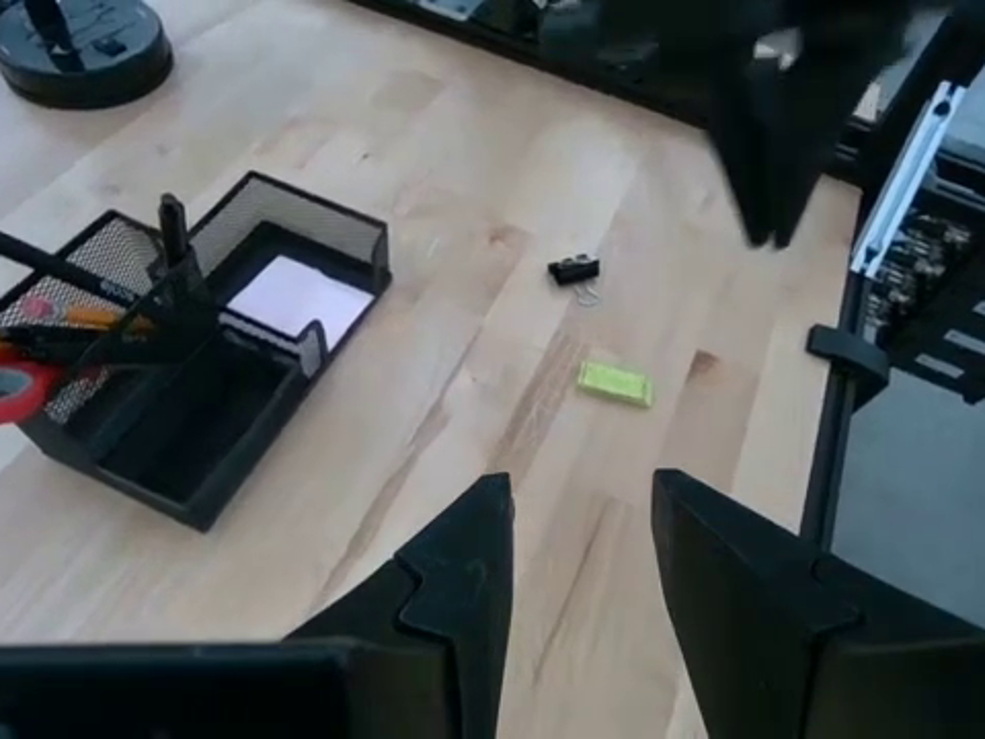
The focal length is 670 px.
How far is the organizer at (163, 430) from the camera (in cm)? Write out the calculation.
Actual span: about 21.2 cm
Edges: (75, 468), (285, 184)
Span in the image = sqrt((285 - 75)^2 + (468 - 184)^2) = 353 px
Depth = focal length * actual span / span in the image = 670 * 21.2 / 353 = 40.2 cm
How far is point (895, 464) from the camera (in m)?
1.443
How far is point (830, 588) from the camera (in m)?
0.066
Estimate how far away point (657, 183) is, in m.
0.558
